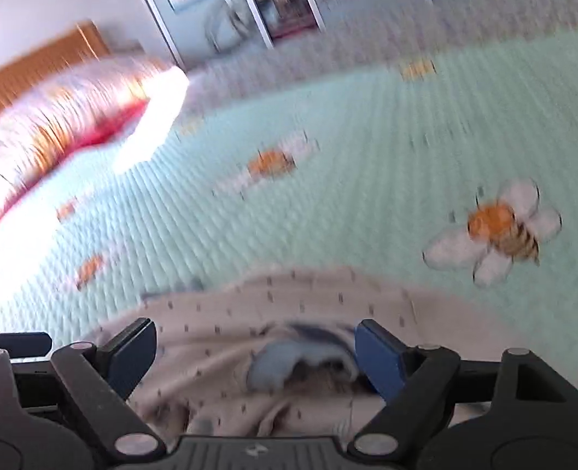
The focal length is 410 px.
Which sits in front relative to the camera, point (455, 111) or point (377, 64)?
point (455, 111)
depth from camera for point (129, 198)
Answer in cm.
77.9
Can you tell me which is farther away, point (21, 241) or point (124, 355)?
point (21, 241)
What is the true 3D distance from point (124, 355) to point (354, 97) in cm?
73.8
